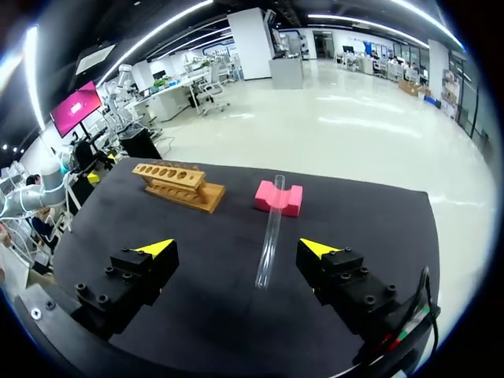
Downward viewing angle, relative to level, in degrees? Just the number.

46

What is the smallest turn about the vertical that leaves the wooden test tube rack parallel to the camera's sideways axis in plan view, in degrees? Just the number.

20

